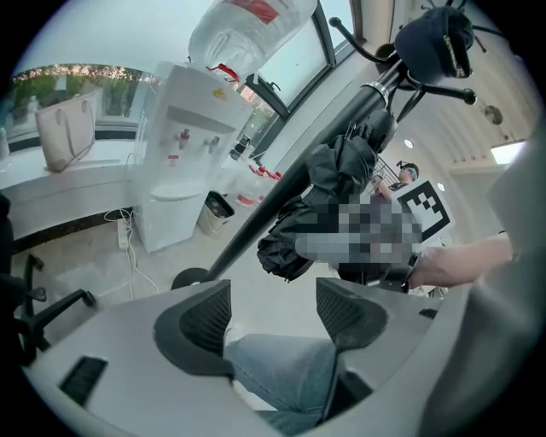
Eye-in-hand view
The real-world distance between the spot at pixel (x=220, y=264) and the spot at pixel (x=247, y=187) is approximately seventy-eight centimetres.
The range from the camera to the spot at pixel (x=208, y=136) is thirty-six centimetres.
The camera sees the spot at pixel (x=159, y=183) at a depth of thirty-five centimetres.
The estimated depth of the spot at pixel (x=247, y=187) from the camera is one hundred four centimetres.
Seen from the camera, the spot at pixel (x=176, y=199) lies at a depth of forty-three centimetres.
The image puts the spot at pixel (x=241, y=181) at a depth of one hundred four centimetres.
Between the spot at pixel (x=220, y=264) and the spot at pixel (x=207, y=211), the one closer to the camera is the spot at pixel (x=220, y=264).
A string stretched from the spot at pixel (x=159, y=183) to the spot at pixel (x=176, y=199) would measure nine centimetres.
